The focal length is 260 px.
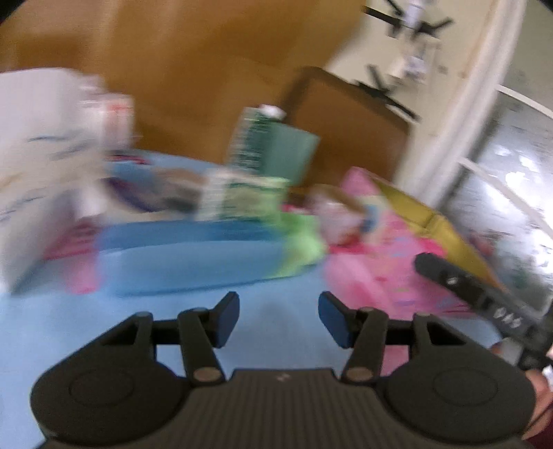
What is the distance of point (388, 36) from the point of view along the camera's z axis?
0.403 m

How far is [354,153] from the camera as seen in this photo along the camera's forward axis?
21.53 inches

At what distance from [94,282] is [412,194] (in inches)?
30.72

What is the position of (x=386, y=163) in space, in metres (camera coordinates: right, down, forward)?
(0.259, -0.184, 0.593)

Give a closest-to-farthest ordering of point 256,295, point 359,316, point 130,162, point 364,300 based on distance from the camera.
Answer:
point 359,316 → point 256,295 → point 364,300 → point 130,162

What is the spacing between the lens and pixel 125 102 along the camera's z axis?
279 mm

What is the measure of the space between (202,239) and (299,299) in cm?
11.0

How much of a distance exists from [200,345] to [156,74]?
453 mm

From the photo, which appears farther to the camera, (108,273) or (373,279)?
(373,279)

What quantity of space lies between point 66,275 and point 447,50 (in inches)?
34.07

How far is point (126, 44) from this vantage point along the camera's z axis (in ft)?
0.915

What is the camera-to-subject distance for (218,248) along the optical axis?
0.177m

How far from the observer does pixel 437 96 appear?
0.542m

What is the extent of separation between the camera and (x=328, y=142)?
1.679 feet

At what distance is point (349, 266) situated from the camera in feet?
1.004

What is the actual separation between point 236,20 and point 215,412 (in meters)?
0.490

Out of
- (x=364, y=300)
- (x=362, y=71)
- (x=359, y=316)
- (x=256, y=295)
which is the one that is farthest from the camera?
(x=362, y=71)

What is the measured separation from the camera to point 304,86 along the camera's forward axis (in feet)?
1.402

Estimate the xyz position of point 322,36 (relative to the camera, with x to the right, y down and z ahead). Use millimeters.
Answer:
(74, -374, 370)

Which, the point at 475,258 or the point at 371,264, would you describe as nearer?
the point at 371,264

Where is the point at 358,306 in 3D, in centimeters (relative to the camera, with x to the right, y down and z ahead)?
(7.7, 7.2, 25.2)

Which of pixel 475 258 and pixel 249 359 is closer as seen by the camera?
pixel 249 359

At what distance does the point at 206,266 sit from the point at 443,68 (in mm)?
751
